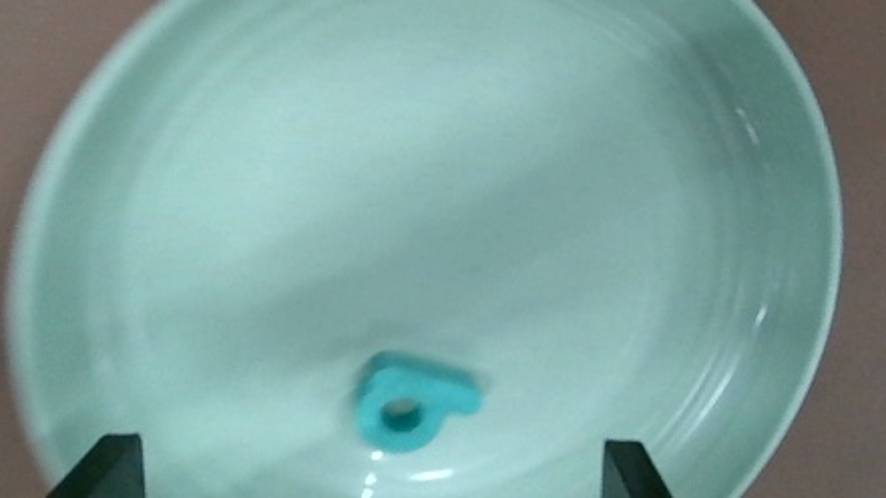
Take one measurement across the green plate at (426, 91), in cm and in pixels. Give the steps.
Real size ~ 19.6 cm
Edge pixels: (11, 269), (840, 269)
Size in pixels = 840 - 11 = 829 px
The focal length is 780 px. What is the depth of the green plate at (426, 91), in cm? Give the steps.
Distance = focal length * real size / size in pixels = 780 * 19.6 / 829 = 18.4 cm
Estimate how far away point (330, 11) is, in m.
0.173
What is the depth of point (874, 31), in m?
0.211
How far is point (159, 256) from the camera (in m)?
0.181
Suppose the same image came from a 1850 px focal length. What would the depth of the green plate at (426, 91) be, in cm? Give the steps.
Distance = focal length * real size / size in pixels = 1850 * 19.6 / 829 = 43.7 cm
